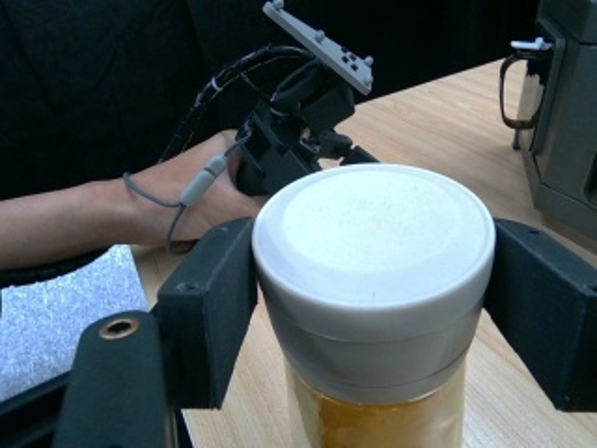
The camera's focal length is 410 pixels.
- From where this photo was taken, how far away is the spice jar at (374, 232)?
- approximately 79 mm
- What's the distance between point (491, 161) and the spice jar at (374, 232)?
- approximately 300 mm
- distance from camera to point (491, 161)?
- approximately 332 mm
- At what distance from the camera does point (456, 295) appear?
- approximately 67 mm
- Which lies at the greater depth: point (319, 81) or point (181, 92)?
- point (181, 92)
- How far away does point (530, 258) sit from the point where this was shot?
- approximately 71 mm
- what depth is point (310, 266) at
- approximately 74 mm
